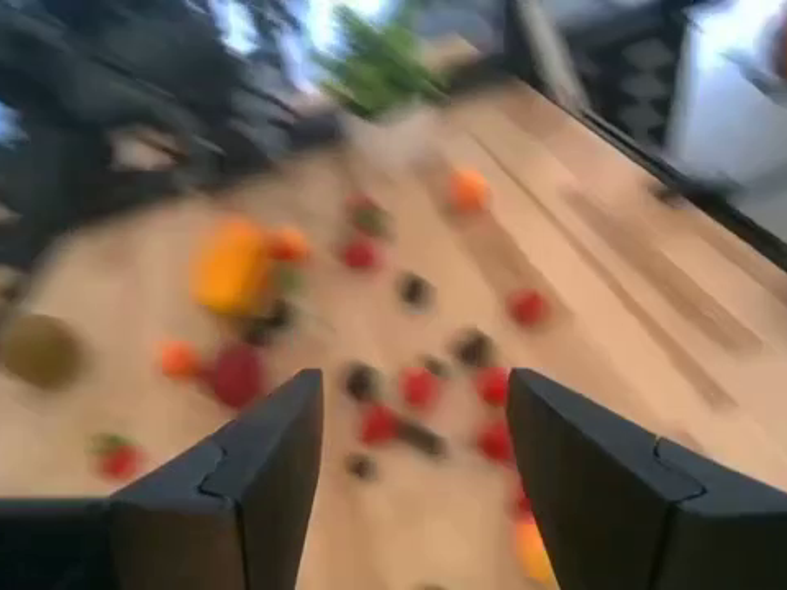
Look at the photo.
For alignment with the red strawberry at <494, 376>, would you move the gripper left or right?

Right

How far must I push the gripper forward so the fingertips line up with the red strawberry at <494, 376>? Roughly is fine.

8 inches

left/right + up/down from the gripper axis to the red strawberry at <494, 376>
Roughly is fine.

Right 2 inches / down 4 inches

